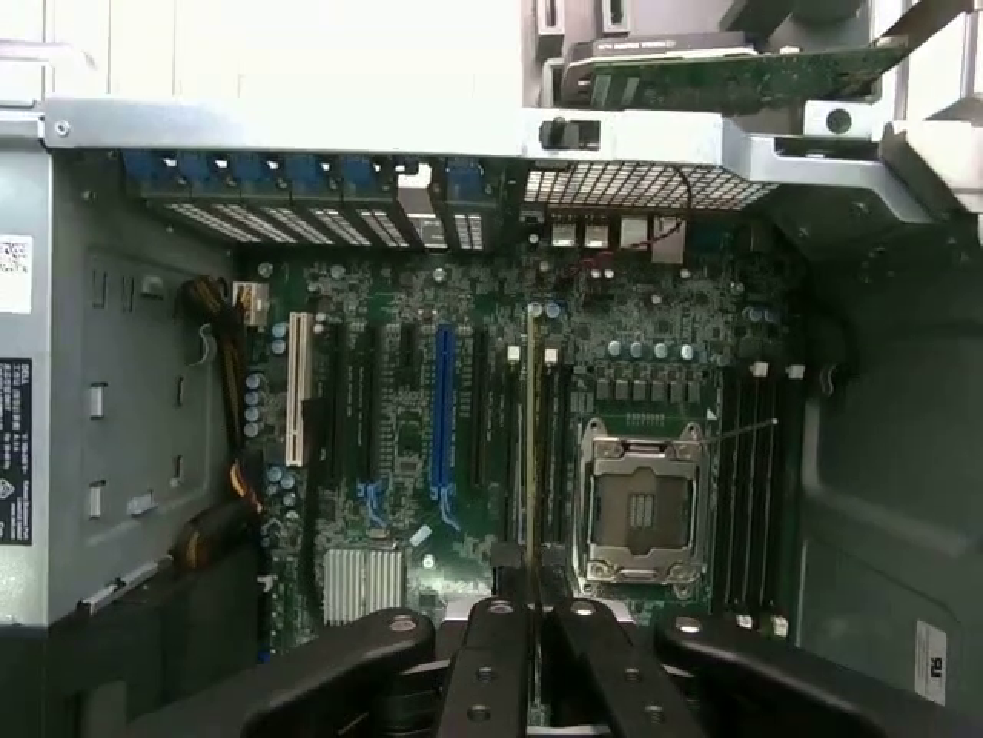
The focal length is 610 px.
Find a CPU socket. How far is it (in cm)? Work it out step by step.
Position in the image: (642, 503)
Endpoints: (638, 583), (645, 439)
Size in the image = sqrt((645 - 638)**2 + (583 - 439)**2) = 144 px
Physical size ~ 8.3 cm
Distance = focal length * physical size / size in the image = 610 * 8.3 / 144 = 35.2 cm
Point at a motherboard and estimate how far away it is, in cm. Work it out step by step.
Position in the image: (575, 400)
Endpoints: (256, 451), (778, 418)
Size in the image = sqrt((778 - 256)**2 + (451 - 418)**2) = 523 px
Physical size ~ 30.1 cm
Distance = focal length * physical size / size in the image = 610 * 30.1 / 523 = 35.1 cm
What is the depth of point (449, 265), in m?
0.35
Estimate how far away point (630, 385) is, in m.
0.35
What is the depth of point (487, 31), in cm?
36.0
